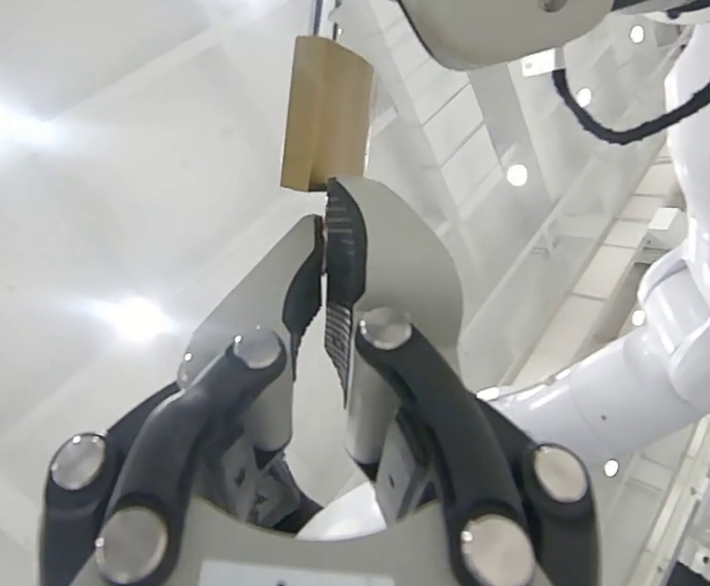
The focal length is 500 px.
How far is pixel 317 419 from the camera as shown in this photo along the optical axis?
4.01 m

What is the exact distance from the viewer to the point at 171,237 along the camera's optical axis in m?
3.00

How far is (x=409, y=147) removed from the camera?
396.7 centimetres

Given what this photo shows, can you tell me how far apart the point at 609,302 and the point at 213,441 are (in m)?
5.65

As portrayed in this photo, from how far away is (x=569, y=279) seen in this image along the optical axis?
17.917ft

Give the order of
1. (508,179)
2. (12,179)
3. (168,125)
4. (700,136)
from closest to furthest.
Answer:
1. (700,136)
2. (12,179)
3. (168,125)
4. (508,179)

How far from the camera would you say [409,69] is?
3467mm

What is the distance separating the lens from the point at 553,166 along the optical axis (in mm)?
5085

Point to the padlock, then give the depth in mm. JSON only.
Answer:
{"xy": [330, 113], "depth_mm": 138}

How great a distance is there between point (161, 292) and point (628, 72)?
5402mm

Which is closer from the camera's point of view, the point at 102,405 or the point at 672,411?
the point at 672,411

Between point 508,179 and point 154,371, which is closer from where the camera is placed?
point 154,371

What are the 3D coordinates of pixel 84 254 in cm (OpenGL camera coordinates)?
(-152.5, 21.3, -269.0)

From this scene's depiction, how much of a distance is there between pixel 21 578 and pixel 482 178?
4.45 metres

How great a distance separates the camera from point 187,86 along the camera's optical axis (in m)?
2.80

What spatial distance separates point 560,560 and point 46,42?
9.635 ft

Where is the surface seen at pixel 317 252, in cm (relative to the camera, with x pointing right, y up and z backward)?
(-0.8, 1.0, -12.1)

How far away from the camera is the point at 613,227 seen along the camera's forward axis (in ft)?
18.59
